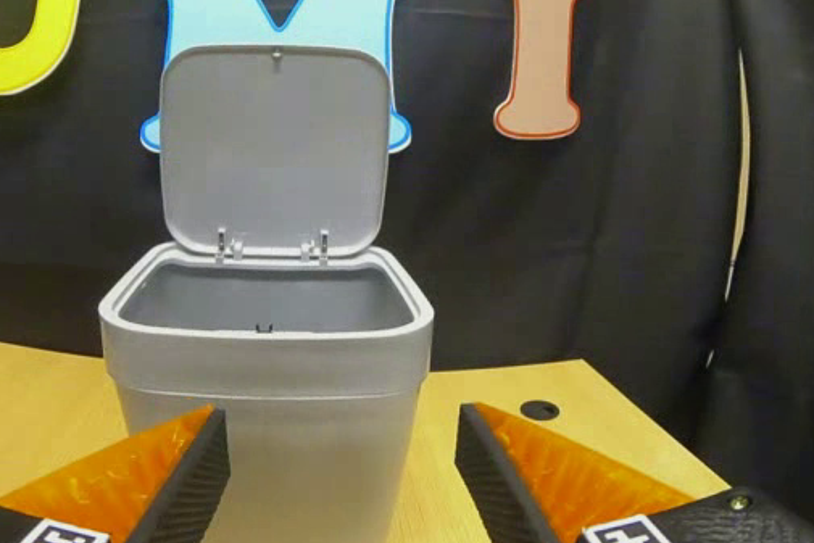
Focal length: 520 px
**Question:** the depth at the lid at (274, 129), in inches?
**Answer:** 16.4 inches

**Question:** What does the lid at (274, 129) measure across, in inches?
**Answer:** 7.4 inches

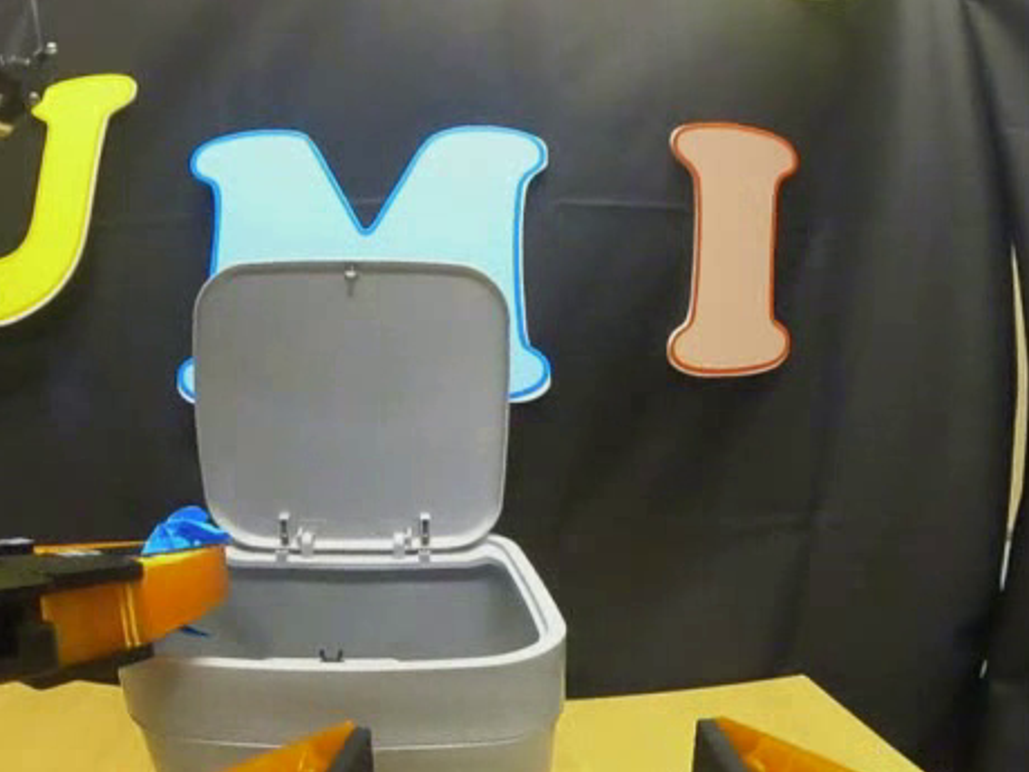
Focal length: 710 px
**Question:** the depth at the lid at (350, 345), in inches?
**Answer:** 16.0 inches

